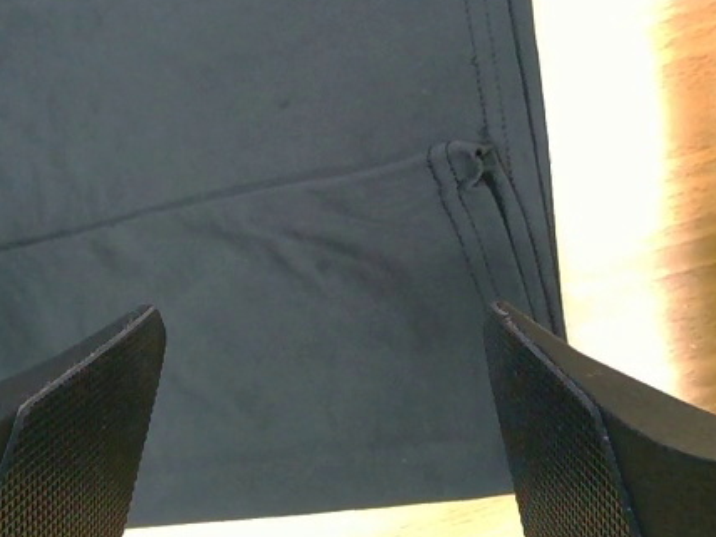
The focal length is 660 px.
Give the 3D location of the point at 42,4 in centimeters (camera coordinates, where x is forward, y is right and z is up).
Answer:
(25.7, -12.8, 10.7)

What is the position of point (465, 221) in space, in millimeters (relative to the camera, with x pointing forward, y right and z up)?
(233, 38, 17)

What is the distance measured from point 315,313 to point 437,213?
2.32 inches

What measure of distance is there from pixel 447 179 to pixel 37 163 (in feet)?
0.546

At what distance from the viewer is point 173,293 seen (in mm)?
258

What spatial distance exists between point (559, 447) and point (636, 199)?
0.487ft

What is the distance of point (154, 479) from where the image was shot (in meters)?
0.269

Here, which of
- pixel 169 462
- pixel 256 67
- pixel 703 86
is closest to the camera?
pixel 703 86

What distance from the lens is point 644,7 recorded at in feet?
0.710

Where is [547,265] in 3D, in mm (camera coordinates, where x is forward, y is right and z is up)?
(229, 66, 1)

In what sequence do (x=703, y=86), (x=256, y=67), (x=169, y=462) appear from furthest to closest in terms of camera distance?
1. (x=169, y=462)
2. (x=256, y=67)
3. (x=703, y=86)

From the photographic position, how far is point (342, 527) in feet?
0.839

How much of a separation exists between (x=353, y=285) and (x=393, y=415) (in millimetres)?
50

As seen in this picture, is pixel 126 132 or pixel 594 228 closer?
pixel 594 228

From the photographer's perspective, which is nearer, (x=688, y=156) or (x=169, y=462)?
(x=688, y=156)

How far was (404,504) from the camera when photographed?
0.249 metres

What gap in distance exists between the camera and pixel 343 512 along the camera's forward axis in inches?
10.04

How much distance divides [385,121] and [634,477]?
180mm

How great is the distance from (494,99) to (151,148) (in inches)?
5.19

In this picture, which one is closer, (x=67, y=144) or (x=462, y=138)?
(x=462, y=138)

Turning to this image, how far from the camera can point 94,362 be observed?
111mm

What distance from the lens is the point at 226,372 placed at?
0.258 metres

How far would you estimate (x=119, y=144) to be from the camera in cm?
25.6
